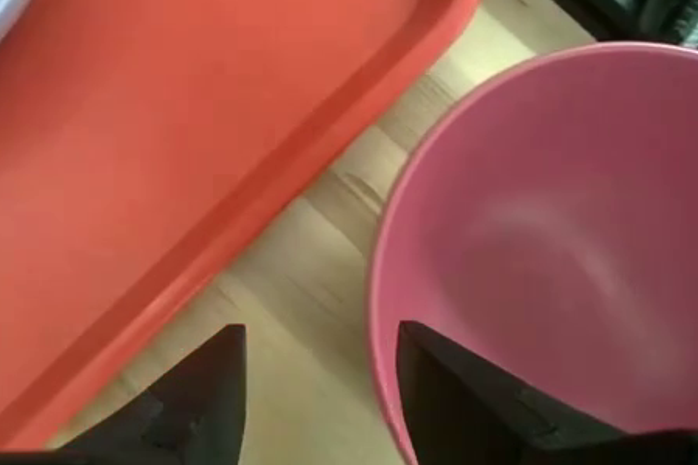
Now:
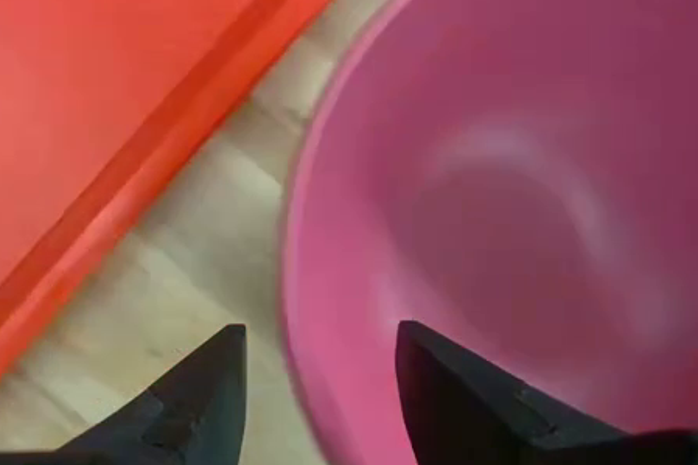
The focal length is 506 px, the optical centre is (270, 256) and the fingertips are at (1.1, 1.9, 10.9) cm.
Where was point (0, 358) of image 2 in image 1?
[107, 370]
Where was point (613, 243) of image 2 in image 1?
[627, 297]
